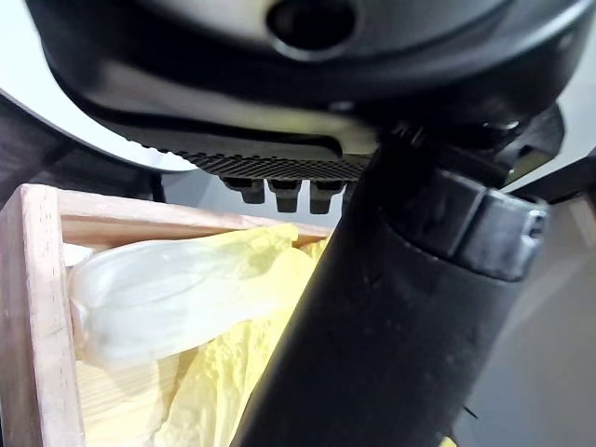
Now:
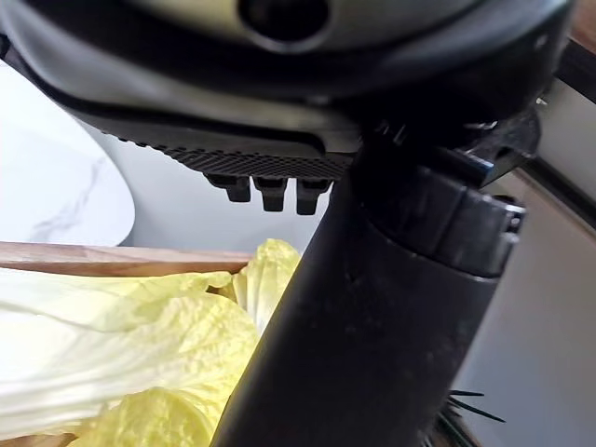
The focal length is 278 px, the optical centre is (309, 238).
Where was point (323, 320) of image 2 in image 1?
moved
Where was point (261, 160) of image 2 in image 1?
on the gripper
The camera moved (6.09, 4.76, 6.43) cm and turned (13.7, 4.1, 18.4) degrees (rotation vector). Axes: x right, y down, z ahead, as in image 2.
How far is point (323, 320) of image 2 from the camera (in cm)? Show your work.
In image 1: it moved, so can't triangulate
Depth by eye ~ 5.4 cm
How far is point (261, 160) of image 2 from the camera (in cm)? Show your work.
In image 1: it moves with the camera, so can't triangulate
Depth by eye ~ 7.2 cm
